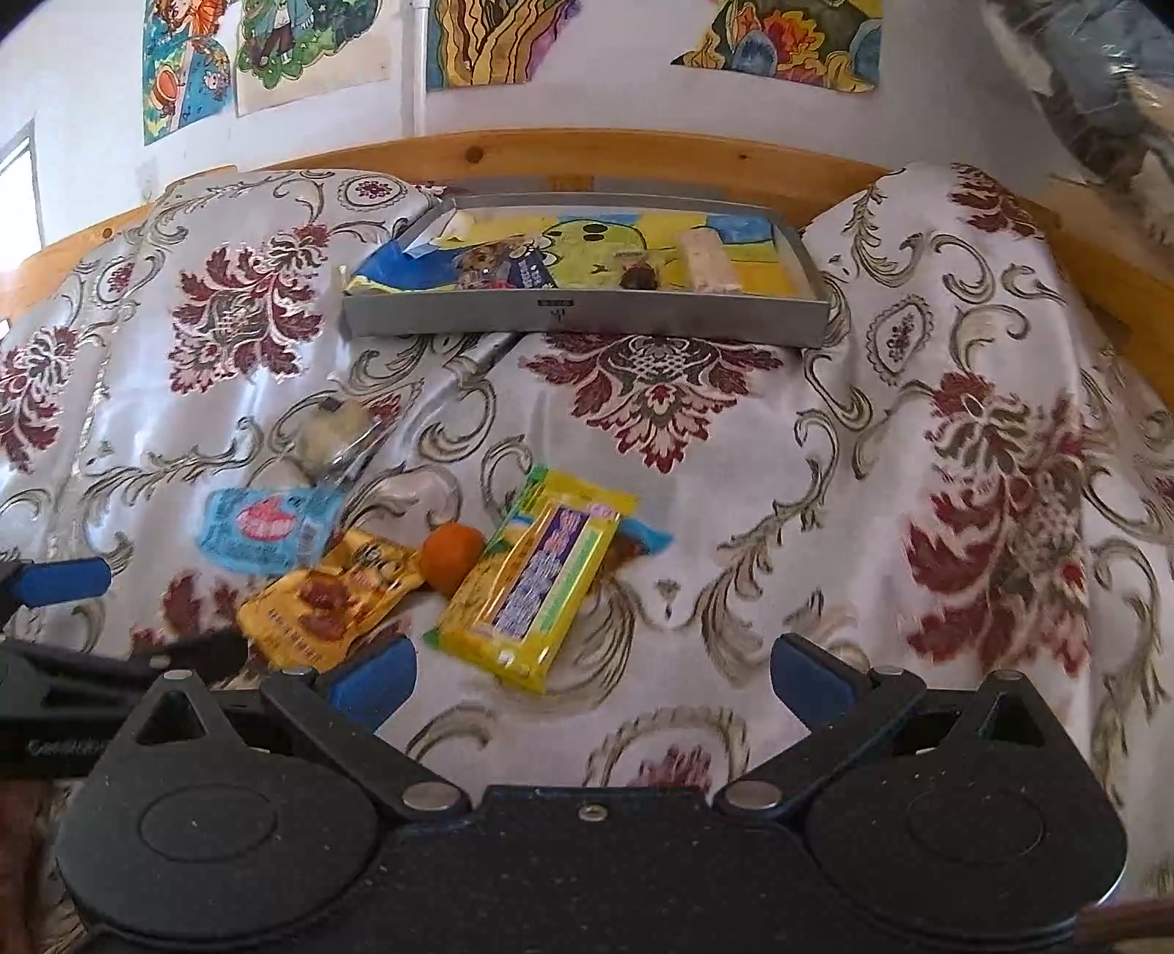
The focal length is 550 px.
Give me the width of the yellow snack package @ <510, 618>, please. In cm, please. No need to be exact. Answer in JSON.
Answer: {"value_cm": 5}
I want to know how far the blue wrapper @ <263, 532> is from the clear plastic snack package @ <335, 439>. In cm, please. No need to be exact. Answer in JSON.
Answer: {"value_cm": 7}
